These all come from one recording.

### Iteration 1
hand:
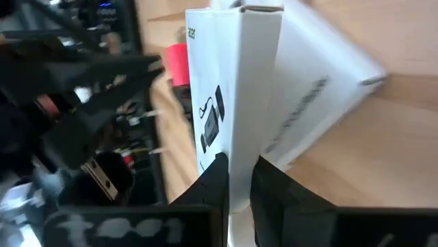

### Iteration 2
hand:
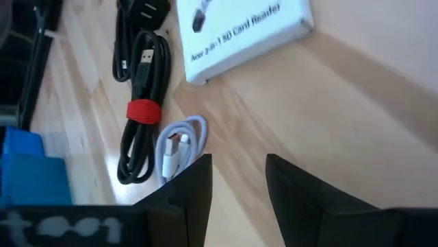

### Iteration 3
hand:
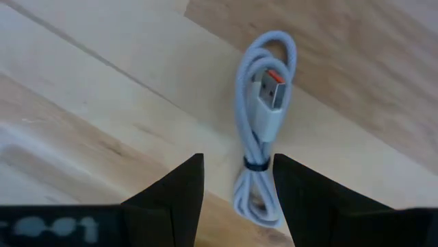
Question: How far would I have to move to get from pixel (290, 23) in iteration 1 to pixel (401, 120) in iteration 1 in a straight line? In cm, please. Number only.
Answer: 6.1

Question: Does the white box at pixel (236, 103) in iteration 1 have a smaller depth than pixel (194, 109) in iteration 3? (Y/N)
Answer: Y

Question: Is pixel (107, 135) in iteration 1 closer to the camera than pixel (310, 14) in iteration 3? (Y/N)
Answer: N

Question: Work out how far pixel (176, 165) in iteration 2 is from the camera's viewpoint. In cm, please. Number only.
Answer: 15.4

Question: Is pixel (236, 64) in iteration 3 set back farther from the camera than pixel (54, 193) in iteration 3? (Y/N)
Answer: N

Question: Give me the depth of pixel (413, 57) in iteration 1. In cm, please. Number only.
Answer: 7.5

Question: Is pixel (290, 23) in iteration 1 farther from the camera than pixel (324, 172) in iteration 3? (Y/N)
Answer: N

